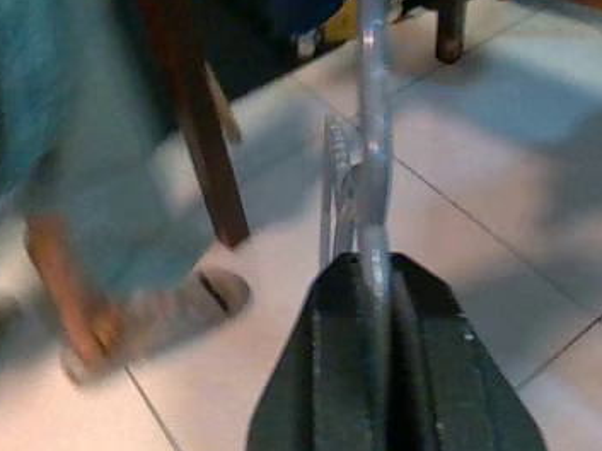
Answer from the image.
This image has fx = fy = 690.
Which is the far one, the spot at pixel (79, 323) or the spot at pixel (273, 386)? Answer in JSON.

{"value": "spot at pixel (79, 323)"}

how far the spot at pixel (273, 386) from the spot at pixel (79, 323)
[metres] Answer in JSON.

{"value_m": 0.919}

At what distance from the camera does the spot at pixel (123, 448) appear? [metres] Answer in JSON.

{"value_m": 0.895}

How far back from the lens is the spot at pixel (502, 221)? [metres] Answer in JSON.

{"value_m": 1.054}

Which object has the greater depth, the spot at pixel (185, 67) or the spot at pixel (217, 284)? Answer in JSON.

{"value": "spot at pixel (217, 284)"}

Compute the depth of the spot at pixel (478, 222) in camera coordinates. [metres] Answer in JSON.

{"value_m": 1.059}

